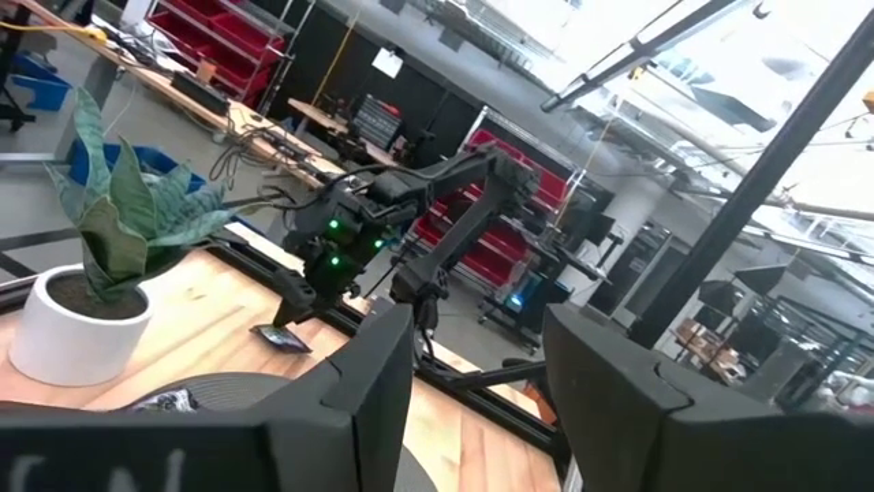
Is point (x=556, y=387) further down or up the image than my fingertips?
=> down
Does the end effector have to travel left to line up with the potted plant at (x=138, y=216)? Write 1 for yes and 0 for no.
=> 1
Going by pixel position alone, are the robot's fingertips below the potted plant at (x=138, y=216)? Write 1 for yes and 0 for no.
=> 1
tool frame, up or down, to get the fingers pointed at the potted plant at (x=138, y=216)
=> down
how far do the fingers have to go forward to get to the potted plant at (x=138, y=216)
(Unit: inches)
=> 10.5
